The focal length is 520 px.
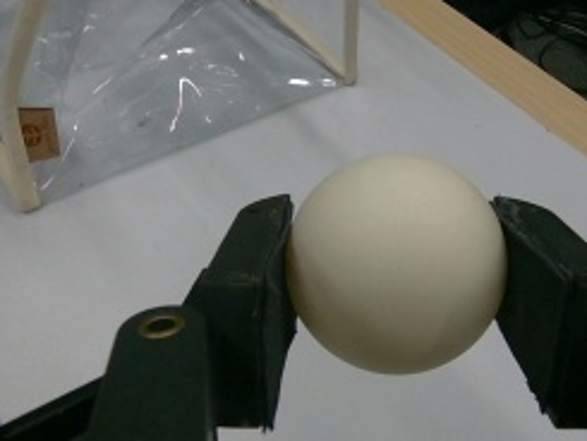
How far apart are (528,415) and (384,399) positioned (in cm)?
7.3

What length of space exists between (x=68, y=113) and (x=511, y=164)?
310mm

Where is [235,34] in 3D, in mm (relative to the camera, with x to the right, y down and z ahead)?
(-47, -155, 436)

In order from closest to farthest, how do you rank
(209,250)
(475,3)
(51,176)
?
1. (209,250)
2. (51,176)
3. (475,3)

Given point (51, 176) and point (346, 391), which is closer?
point (346, 391)

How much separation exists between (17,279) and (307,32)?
0.953ft

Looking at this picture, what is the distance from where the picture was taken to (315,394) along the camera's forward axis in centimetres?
25.6

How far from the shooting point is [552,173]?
1.173 ft

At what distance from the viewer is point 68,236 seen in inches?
12.03

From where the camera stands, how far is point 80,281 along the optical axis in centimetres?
28.8

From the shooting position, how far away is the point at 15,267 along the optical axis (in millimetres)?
292

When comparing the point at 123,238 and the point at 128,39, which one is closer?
the point at 123,238

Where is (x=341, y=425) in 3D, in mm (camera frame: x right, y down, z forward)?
(23, 97, 247)

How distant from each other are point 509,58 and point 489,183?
198 mm

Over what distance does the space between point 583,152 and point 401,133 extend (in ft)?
0.535

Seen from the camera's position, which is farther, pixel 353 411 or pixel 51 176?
pixel 51 176

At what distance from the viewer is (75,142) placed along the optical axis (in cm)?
34.9

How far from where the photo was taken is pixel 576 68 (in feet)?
5.016

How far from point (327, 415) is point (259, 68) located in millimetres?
271

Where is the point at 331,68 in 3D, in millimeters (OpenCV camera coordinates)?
(31, -121, 411)

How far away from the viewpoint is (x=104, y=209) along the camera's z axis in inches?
12.52

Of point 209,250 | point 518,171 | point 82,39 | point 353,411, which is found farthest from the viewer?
point 82,39

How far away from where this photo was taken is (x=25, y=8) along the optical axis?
25.8 cm
